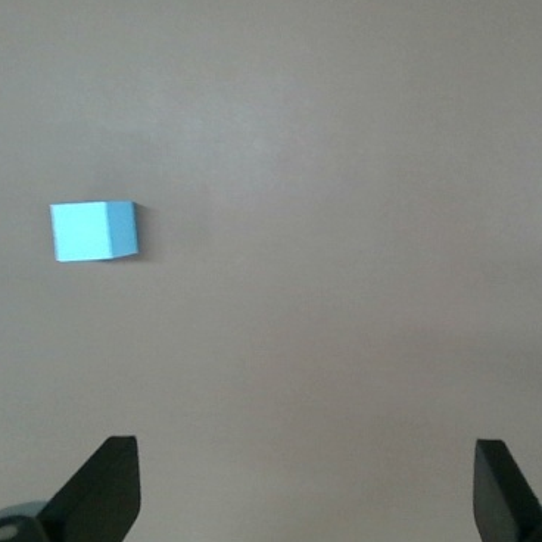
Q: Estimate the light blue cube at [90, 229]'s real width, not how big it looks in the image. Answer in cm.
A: 5.9
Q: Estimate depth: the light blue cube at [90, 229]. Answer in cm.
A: 58.4
